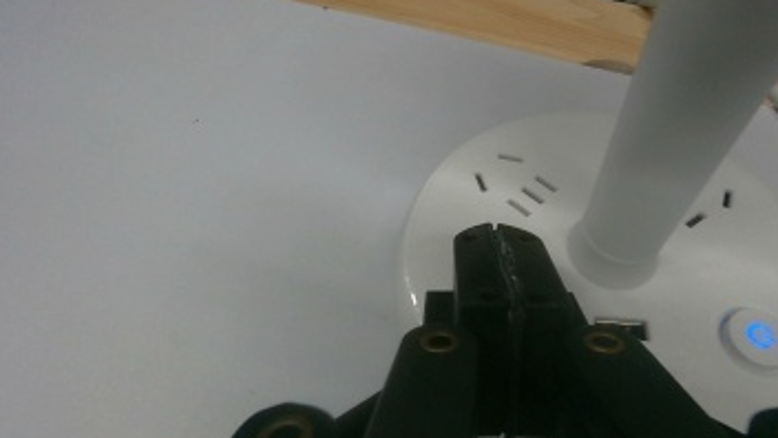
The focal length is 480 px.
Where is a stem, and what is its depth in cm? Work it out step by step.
Position in the image: (686, 109)
Edge pixels: (641, 58), (742, 129)
Span in pixels = √((742 − 641)² + (129 − 58)²) = 123 px
Actual span ≈ 2.2 cm
Distance = focal length × actual span / span in pixels = 480 × 2.2 / 123 = 8.6 cm
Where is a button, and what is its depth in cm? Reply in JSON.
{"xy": [759, 335], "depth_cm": 11.6}
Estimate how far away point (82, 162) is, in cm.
18.8
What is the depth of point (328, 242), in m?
0.169
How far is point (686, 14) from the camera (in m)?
0.072
